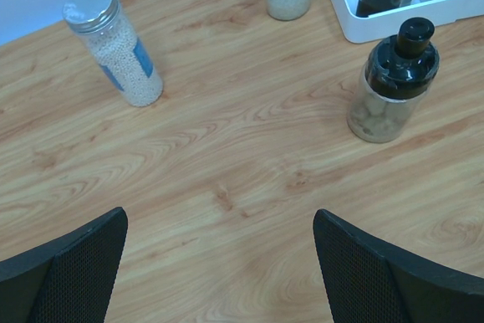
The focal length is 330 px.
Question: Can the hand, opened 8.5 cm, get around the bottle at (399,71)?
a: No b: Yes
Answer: b

